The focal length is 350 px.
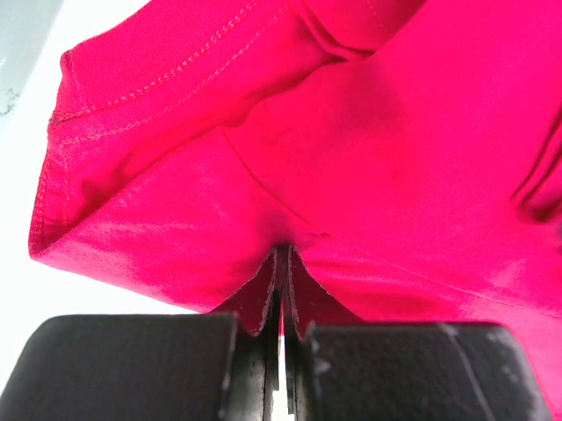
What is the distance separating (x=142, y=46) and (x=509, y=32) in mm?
108

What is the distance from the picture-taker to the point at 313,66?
0.110m

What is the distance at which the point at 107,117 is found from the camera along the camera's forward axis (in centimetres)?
10.7

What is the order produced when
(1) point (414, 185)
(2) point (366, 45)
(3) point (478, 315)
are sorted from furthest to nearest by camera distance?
(3) point (478, 315) → (1) point (414, 185) → (2) point (366, 45)

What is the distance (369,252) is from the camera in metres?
0.144

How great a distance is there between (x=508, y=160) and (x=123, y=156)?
134 mm

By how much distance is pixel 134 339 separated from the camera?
33mm

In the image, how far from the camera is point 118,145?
114 millimetres

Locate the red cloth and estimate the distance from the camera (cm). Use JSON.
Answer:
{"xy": [395, 132], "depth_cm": 11.4}

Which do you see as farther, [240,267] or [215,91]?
[240,267]

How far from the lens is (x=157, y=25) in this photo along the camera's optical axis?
100 mm

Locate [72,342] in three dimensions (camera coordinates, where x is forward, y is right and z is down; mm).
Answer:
(32, -20, 12)

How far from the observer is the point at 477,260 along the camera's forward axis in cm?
14.8

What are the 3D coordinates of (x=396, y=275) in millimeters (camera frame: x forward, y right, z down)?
(154, 49, 29)

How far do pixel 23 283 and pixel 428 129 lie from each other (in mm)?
176

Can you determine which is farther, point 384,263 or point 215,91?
point 384,263

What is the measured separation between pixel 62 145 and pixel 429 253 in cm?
14.2

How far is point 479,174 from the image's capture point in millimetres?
121
